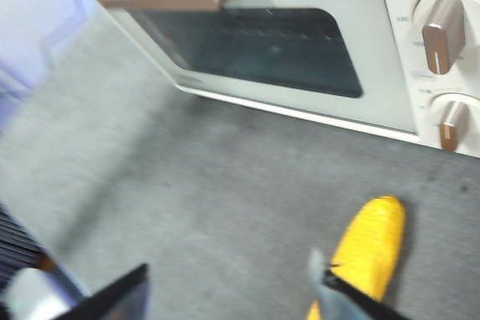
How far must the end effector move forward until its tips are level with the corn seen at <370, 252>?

Around 125 millimetres.

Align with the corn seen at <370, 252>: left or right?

Right.

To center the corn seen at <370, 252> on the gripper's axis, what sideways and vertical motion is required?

Right by 98 millimetres, then down by 61 millimetres.

